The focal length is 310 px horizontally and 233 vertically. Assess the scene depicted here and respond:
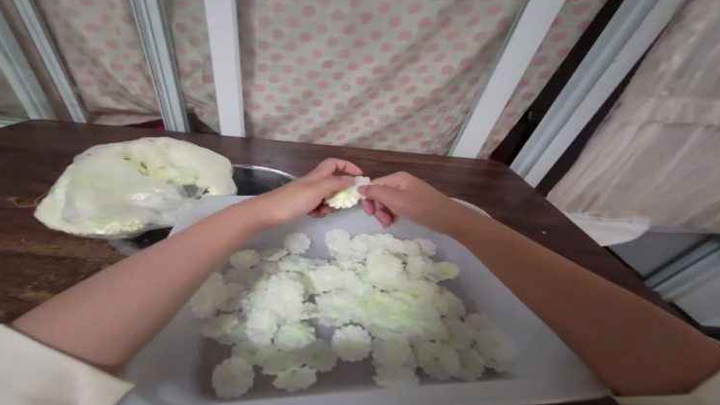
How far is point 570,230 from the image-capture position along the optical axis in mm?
551

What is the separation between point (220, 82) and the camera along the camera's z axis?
0.619 meters

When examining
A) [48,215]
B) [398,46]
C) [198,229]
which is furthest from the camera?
[398,46]

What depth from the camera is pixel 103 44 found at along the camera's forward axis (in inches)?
23.25

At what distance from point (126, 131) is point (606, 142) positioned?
3.818ft

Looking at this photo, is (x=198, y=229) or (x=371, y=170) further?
(x=371, y=170)

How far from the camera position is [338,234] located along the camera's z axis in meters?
0.404

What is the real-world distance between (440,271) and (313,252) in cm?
15.9

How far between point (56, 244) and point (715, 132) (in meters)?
1.238

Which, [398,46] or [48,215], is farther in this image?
[398,46]

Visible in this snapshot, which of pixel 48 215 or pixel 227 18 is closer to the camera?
pixel 48 215

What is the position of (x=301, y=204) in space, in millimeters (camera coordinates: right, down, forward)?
(-51, 2, 264)

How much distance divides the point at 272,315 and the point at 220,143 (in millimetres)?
648

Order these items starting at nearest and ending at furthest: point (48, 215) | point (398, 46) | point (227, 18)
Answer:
1. point (48, 215)
2. point (227, 18)
3. point (398, 46)

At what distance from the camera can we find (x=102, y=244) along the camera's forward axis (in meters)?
0.353

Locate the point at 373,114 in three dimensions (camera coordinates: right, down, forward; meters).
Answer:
(0.032, -0.300, 0.768)

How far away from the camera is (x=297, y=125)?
795 millimetres

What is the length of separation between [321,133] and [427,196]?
0.609 metres

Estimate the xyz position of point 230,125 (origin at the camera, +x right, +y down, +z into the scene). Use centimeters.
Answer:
(-31.9, -25.1, 70.7)

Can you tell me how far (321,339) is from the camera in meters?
0.295

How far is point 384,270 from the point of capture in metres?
0.354

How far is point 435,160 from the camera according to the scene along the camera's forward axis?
77.6 centimetres

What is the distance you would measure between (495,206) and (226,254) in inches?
19.17
